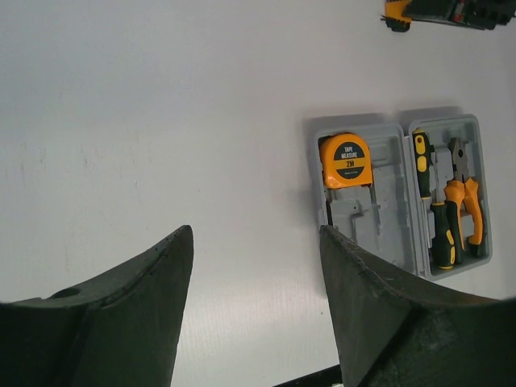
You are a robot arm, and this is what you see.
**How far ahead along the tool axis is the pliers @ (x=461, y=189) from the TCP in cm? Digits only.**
17.7

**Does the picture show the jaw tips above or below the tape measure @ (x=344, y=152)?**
below

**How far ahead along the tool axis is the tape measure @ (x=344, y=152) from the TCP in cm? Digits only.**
17.0

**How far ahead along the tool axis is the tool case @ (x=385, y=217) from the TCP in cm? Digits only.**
13.6

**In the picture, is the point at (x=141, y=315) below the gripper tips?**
yes

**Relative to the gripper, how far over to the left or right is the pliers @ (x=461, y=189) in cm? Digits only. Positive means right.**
+26.2

